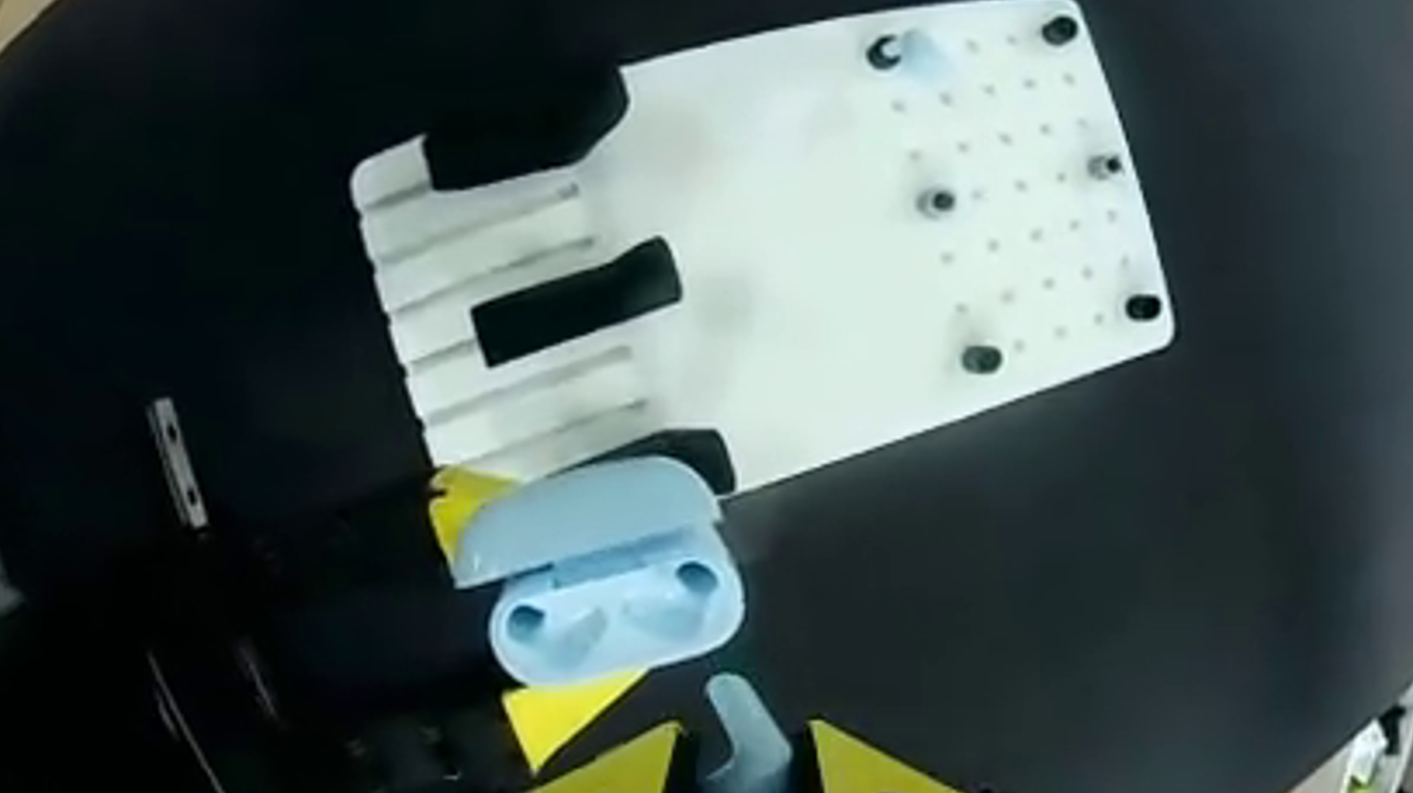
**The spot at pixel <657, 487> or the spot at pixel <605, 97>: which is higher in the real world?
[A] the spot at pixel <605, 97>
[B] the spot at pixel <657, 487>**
B

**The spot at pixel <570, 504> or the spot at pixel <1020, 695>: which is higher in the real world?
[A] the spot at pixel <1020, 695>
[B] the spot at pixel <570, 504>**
B

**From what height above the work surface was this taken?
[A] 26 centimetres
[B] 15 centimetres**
A

